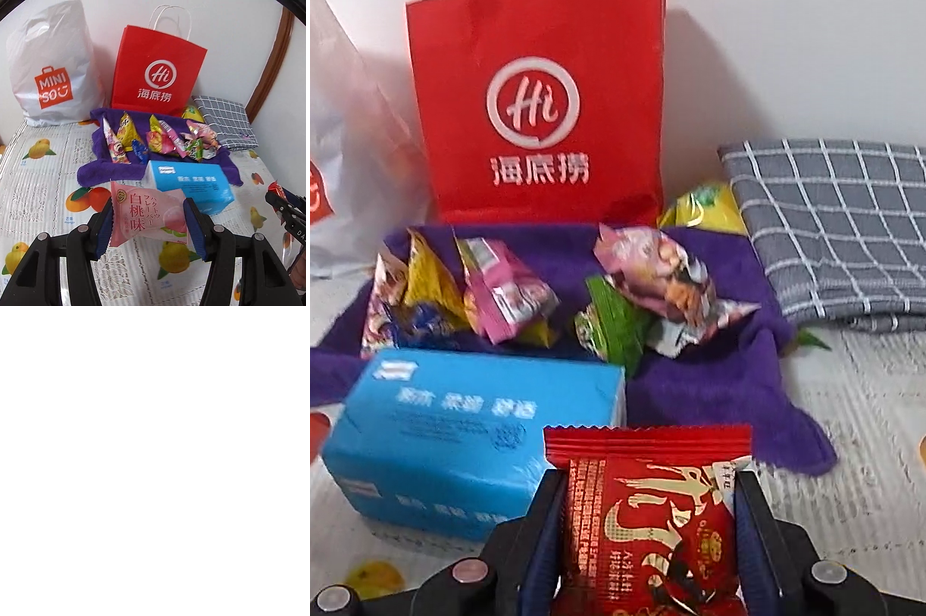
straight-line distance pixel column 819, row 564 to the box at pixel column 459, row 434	178 mm.
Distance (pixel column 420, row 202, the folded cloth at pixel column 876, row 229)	474 mm.
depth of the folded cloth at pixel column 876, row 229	414 mm.
